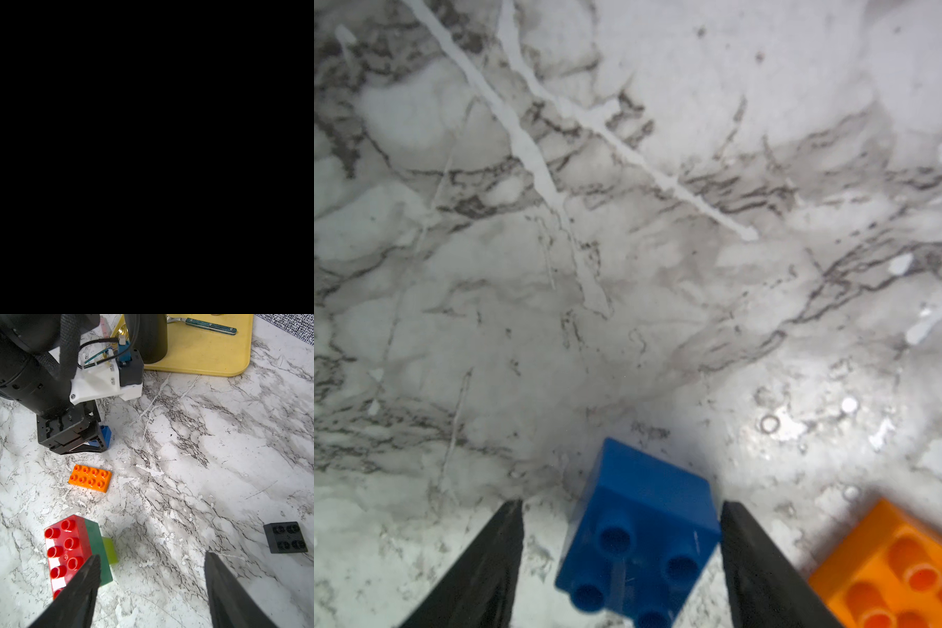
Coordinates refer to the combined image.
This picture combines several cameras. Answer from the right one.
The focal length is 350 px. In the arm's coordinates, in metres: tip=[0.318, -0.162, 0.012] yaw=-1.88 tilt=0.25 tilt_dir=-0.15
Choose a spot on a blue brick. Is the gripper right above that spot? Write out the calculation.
Blue brick: pixel (637, 535)
Spot straight below the gripper: (616, 519)
Error right in the picture ≈ 0.005 m
Error up in the picture ≈ 0.013 m (measured parallel to the ground, though from here the point appears below the landing spot)
Picture right, in the arm's axes = (cos(yaw), sin(yaw)) = (cos(-1.88), sin(-1.88)) = (-0.304, -0.953)
Picture up, in the arm's axes = (-sin(yaw), cos(yaw)) = (0.953, -0.304)
Move = error right * picture right + error up * picture up = 0.005 * (-0.304, -0.953) + 0.013 * (0.953, -0.304) = (0.011, -0.009) m
Target = tip + move = (0.318, -0.162) + (0.011, -0.009) = (0.329, -0.171) m
Distance to move = sqrt(0.011^2 + (-0.009)^2) = 0.014 m
Lined up (within 0.02 m)? 0.014 < 0.02, so yes
